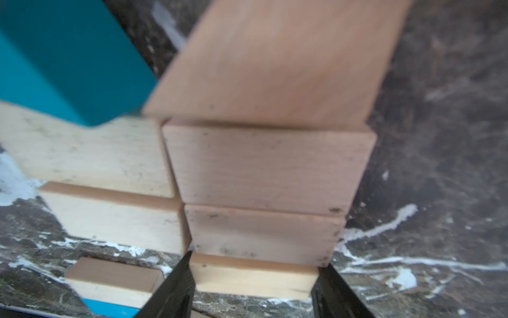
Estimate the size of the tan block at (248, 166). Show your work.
Physical size ≈ 5.8 cm
Opposite edges: (172, 164), (363, 170)
Size in pixels = √((363 − 172)² + (170 − 164)²) = 191 px
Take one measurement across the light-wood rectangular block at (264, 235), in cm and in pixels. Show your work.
Physical size ≈ 5.8 cm
Opposite edges: (190, 231), (338, 240)
Size in pixels = √((338 − 190)² + (240 − 231)²) = 148 px
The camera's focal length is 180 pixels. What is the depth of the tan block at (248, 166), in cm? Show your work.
Depth = focal length × physical size / size in pixels = 180 × 5.8 / 191 = 5.5 cm
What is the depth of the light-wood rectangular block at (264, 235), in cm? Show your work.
Depth = focal length × physical size / size in pixels = 180 × 5.8 / 148 = 7.1 cm
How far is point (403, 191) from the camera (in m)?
0.072
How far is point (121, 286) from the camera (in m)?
0.115
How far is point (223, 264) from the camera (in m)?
0.083
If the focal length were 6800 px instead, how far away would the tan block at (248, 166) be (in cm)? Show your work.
Depth = focal length × physical size / size in pixels = 6800 × 5.8 / 191 = 206.5 cm
